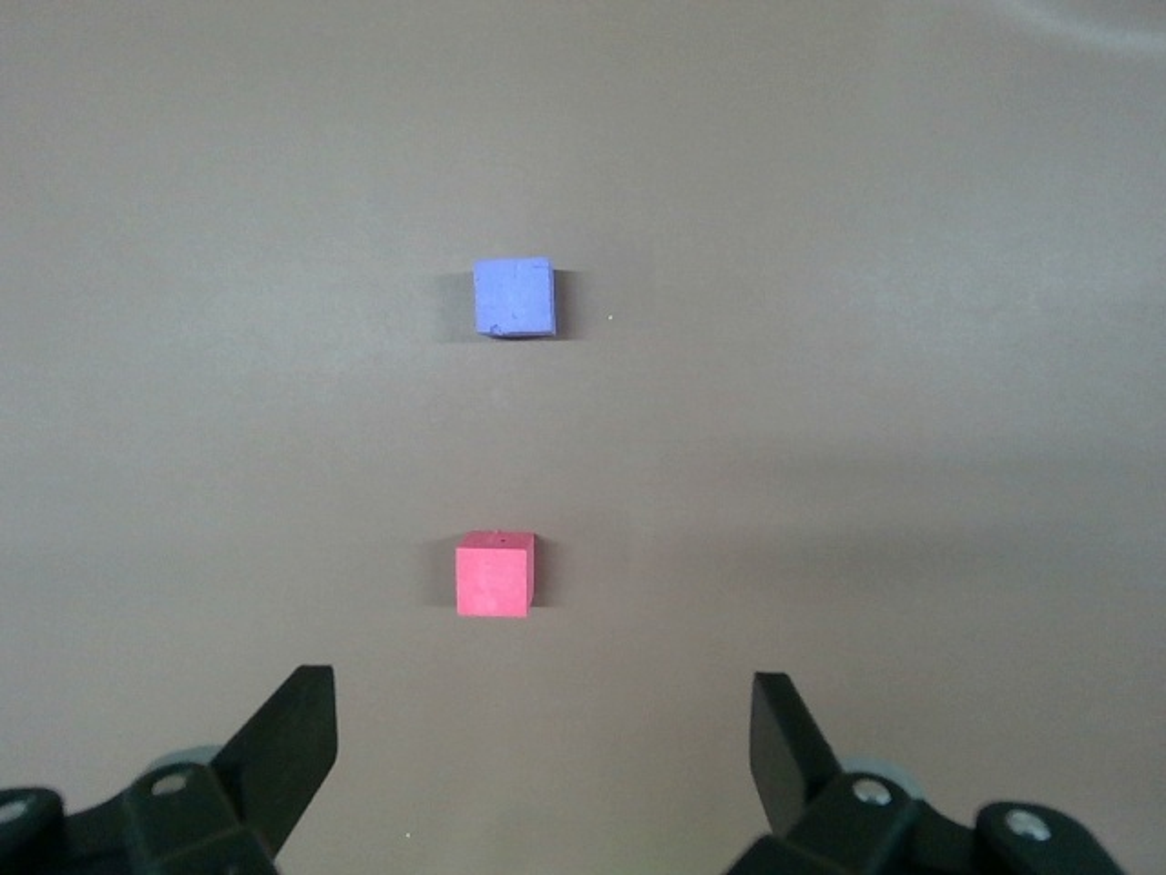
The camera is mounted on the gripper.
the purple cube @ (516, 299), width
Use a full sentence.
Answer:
From the image, the width of the purple cube @ (516, 299) is estimated at 6.4 cm.
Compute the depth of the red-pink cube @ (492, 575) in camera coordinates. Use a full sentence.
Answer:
The red-pink cube @ (492, 575) is at a depth of 59.3 cm.
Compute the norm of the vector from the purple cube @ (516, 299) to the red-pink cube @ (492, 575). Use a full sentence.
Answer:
The vector from the purple cube @ (516, 299) to the red-pink cube @ (492, 575) has a length of 22.8 cm.
